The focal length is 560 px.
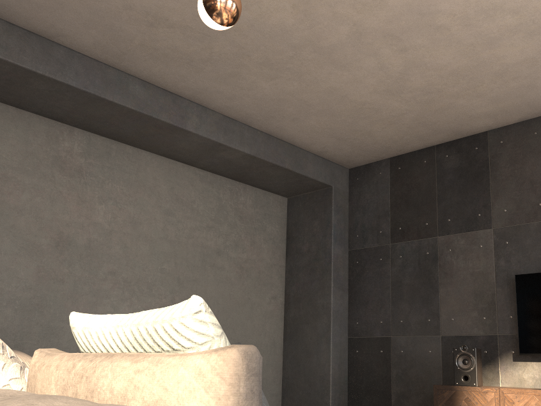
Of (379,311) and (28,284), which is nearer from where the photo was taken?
(28,284)

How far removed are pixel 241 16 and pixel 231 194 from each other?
8.92 ft

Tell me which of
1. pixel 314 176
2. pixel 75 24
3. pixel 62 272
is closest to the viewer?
pixel 75 24

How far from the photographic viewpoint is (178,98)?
5246mm

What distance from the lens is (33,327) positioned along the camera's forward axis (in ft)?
15.3

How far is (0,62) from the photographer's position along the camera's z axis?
13.8 ft

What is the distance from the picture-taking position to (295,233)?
22.7 ft

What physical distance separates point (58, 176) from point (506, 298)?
13.9ft

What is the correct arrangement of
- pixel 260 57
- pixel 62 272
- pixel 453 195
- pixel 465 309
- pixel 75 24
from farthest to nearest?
pixel 453 195 > pixel 465 309 > pixel 62 272 > pixel 260 57 > pixel 75 24

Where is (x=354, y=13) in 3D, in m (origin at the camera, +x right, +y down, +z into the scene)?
(0.58, -1.30, 3.99)

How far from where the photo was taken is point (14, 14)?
4.16m

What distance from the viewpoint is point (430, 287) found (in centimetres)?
576

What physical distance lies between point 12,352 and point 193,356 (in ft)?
2.82

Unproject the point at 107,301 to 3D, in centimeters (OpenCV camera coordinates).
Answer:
(-150, 91, 517)

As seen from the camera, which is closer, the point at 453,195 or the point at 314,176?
the point at 453,195

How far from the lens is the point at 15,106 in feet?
16.1

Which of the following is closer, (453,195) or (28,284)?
(28,284)

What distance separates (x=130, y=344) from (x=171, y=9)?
334cm

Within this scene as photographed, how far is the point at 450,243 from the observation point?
5718 millimetres

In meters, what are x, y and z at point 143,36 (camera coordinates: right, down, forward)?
(-0.95, -1.25, 4.36)

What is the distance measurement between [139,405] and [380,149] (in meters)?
5.63

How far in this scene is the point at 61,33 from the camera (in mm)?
4369

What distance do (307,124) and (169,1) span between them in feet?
7.10
